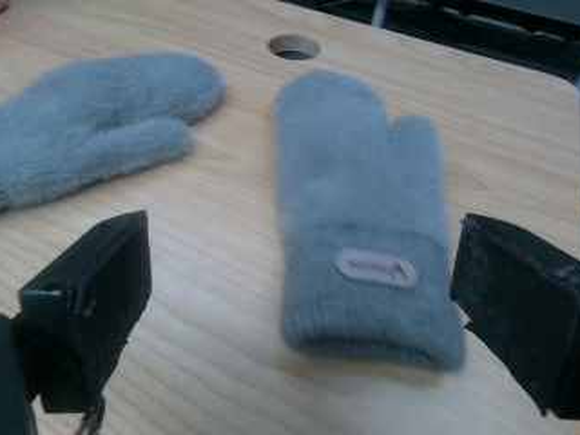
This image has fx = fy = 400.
Query: How far away does pixel x=37, y=182 sit from the point where this was shot, in inches? Roughly is fine.
Result: The camera is 9 inches from pixel x=37, y=182.
Query: How far back from the lens is pixel x=180, y=164, in inches? Roughly is fine.
Result: About 10 inches.
Query: What distance is there between pixel x=216, y=22 and pixel x=180, y=164, in inches? Roughly is fine.
Result: ~8 inches
Query: Judging from the image, how far is pixel x=396, y=69 from pixel x=193, y=89, in inches? Roughly is fine.
Result: That's roughly 8 inches.
Query: What's the distance to pixel x=339, y=62 from the camera position, in inches? Roughly is fine.
Result: About 14 inches.
Query: Q: distance between pixel x=386, y=26 and pixel x=37, y=182, in inches? Roughly is fine.
Result: 69 inches
